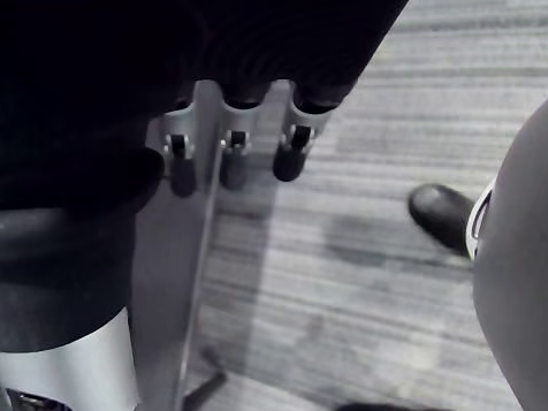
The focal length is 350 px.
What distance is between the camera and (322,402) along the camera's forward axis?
1.916 ft

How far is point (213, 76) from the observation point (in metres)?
0.077

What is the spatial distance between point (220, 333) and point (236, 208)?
23.9 centimetres

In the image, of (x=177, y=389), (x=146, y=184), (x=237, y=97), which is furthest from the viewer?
(x=177, y=389)

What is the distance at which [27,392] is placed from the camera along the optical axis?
0.056 meters

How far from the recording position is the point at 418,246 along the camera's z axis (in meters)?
0.559

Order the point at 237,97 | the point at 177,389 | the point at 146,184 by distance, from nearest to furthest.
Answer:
1. the point at 146,184
2. the point at 237,97
3. the point at 177,389

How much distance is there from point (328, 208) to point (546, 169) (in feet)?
1.380

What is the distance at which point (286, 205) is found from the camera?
621 millimetres

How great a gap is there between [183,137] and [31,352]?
89 mm

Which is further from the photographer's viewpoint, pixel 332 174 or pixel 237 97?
pixel 332 174

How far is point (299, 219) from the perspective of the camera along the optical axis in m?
0.613

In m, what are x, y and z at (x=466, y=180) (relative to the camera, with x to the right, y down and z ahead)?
(0.274, -0.035, 0.551)

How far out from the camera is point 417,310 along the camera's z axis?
21.84 inches

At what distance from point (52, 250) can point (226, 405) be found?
696mm

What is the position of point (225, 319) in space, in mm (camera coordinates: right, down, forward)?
(-94, 216, 643)

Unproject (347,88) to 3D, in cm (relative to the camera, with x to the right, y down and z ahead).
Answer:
(2.1, -3.4, 10.8)

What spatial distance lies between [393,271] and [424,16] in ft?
1.265

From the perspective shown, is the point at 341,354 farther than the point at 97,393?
Yes

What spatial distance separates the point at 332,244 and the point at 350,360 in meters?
0.191

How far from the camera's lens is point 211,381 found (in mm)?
645

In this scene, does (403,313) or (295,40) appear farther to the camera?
(403,313)

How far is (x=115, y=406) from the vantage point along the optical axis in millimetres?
70
